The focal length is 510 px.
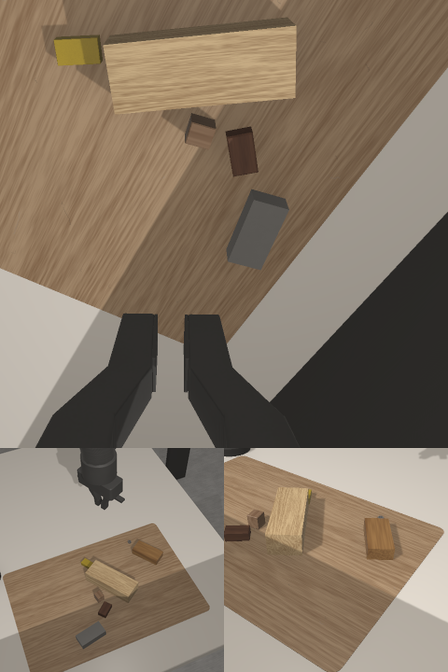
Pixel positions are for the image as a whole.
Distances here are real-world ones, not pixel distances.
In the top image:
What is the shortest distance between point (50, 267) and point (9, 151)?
13.3 centimetres

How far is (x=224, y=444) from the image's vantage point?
11.3cm

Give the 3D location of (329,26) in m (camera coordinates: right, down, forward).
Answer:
(0.085, -0.159, 0.418)

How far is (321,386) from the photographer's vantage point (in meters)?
0.949

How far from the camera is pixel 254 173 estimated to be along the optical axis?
48.0 centimetres

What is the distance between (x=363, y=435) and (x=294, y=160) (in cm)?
53.0

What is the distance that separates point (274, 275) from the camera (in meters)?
0.542

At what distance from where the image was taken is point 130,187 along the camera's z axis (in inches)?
18.90

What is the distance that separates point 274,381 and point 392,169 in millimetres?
293

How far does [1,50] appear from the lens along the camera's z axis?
1.341ft

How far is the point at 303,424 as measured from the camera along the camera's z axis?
94.7 cm

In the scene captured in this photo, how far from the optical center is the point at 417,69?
0.440 meters

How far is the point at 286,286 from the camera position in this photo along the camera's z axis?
0.552m

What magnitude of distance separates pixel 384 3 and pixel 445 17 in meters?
0.052

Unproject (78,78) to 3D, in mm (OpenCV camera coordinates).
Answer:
(-123, -124, 424)

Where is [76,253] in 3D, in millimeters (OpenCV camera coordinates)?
(-151, 30, 514)
